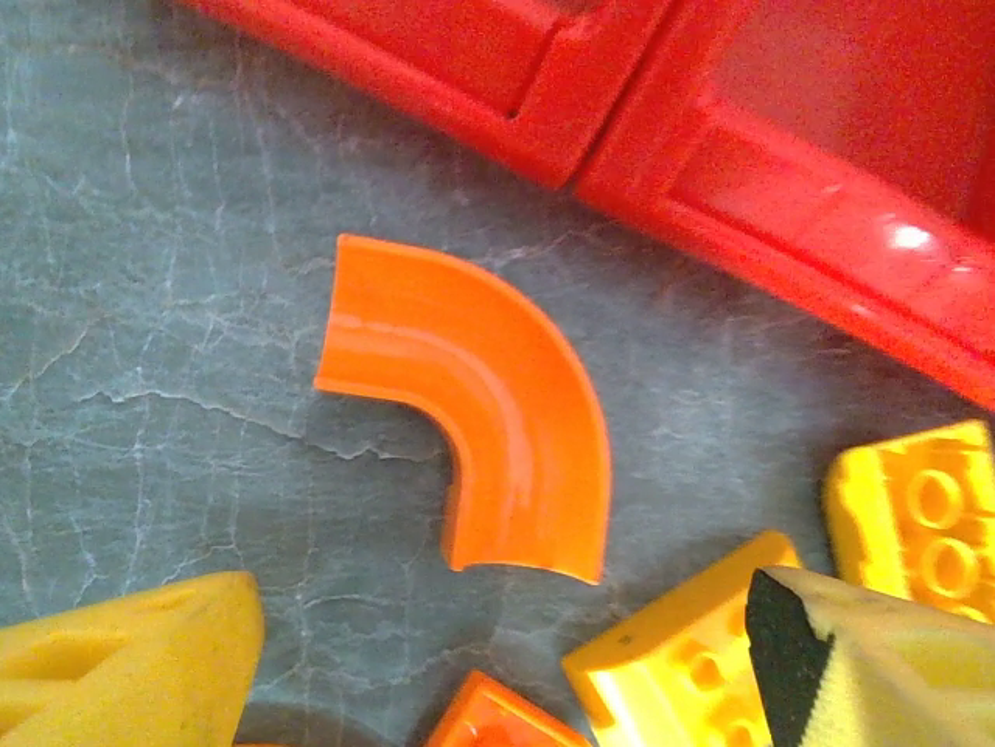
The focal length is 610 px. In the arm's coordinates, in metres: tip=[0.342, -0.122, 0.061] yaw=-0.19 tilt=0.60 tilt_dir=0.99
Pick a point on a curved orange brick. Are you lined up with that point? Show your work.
Curved orange brick: pixel (468, 414)
Spot straight below the gripper: (460, 561)
Offset right in the picture ≈ 0.002 m
Offset up in the picture ≈ 0.030 m
Picture right, in the arm's axes = (cos(yaw), sin(yaw)) = (cos(-0.19), sin(-0.19)) = (0.982, -0.189)
Picture up, in the arm's axes = (-sin(yaw), cos(yaw)) = (0.189, 0.982)
Move = offset right × picture right + offset up × picture up = 0.002 × (0.982, -0.189) + 0.030 × (0.189, 0.982) = (0.008, 0.029) m
Goal = tip + move = (0.342, -0.122) + (0.008, 0.029) = (0.350, -0.093) m
Distance to move = √(0.008² + 0.029²) = 0.030 m
Lined up (within 0.02 m)? 0.030 ≥ 0.02, so no
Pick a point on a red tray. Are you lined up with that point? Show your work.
Red tray: pixel (669, 131)
Spot straight below the gripper: (460, 561)
Offset right in the picture ≈ 0.034 m
Offset up in the picture ≈ 0.080 m
Picture right, in the arm's axes = (cos(yaw), sin(yaw)) = (cos(-0.19), sin(-0.19)) = (0.982, -0.189)
Picture up, in the arm's axes = (-sin(yaw), cos(yaw)) = (0.189, 0.982)
Move = offset right × picture right + offset up × picture up = 0.034 × (0.982, -0.189) + 0.080 × (0.189, 0.982) = (0.049, 0.072) m
Goal = tip + move = (0.342, -0.122) + (0.049, 0.072) = (0.391, -0.050) m
Distance to move = √(0.049² + 0.072²) = 0.087 m
Lined up (within 0.02 m)? 0.087 ≥ 0.02, so no
